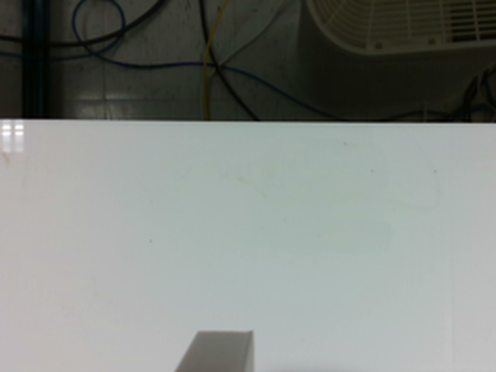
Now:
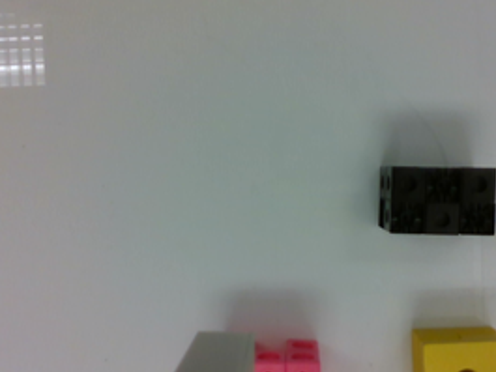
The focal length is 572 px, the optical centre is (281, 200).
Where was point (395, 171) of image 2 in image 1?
out of view
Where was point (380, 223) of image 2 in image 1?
out of view
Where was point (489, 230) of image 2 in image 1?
out of view
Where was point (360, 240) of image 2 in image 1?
out of view
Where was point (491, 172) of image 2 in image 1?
out of view
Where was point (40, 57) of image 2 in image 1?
out of view
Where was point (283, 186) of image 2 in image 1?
out of view
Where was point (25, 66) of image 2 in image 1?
out of view
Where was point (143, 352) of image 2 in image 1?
out of view
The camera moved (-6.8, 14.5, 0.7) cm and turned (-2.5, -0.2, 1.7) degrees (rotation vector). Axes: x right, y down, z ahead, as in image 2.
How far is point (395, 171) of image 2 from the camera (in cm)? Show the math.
In image 1: out of view, so can't triangulate
Depth by eye ≈ 32.0 cm
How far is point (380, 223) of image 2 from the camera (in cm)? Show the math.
In image 1: out of view, so can't triangulate
Depth by eye ≈ 35.1 cm
